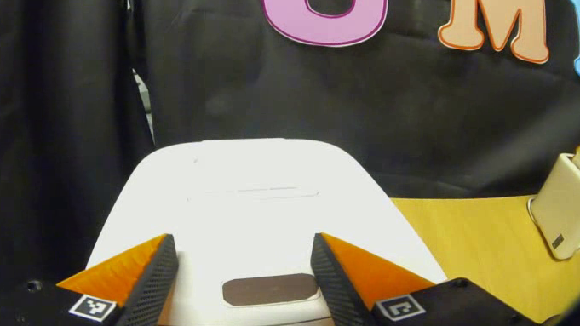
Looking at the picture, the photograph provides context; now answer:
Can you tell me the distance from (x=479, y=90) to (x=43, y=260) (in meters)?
1.047

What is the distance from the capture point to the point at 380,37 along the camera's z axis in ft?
1.617

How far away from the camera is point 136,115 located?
0.612 meters

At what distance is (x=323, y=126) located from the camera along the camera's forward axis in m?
0.630

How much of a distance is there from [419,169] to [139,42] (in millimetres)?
787

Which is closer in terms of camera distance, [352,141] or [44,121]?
[44,121]

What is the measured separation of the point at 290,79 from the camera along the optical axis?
0.585 metres

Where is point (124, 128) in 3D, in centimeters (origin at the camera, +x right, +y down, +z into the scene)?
(-40.9, -8.9, 58.2)

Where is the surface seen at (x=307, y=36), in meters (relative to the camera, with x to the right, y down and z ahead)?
(0.045, -0.306, 0.528)

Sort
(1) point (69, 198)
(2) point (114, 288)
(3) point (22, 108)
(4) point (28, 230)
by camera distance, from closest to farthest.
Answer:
1. (2) point (114, 288)
2. (3) point (22, 108)
3. (4) point (28, 230)
4. (1) point (69, 198)

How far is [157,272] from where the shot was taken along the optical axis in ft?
0.338

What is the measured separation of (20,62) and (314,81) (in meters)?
0.610

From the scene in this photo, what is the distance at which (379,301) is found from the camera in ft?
0.260

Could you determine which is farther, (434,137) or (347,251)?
(434,137)

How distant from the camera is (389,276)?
0.101 meters

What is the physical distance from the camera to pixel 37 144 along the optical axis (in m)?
0.354

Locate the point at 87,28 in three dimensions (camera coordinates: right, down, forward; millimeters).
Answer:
(-417, -309, 382)

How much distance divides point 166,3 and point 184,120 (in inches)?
13.41

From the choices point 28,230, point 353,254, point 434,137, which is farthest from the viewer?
point 434,137

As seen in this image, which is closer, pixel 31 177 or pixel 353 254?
pixel 353 254

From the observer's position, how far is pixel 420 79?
0.523 metres

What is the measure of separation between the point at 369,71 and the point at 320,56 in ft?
0.368

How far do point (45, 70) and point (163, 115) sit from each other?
0.336 meters
